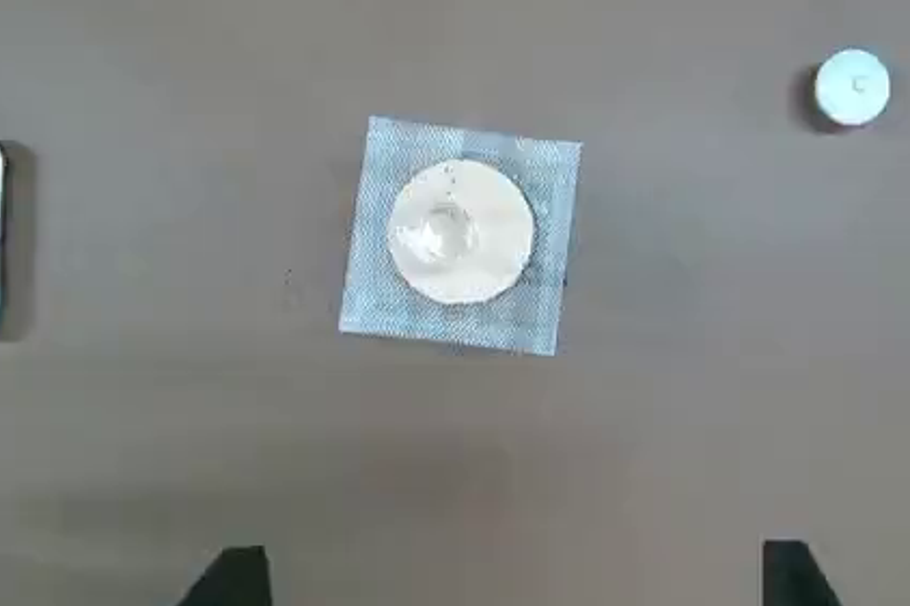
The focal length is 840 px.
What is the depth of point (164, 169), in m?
0.616
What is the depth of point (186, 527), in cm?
61.5
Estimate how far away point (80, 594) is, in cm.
61.4
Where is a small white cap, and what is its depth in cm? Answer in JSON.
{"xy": [852, 80], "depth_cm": 58.5}
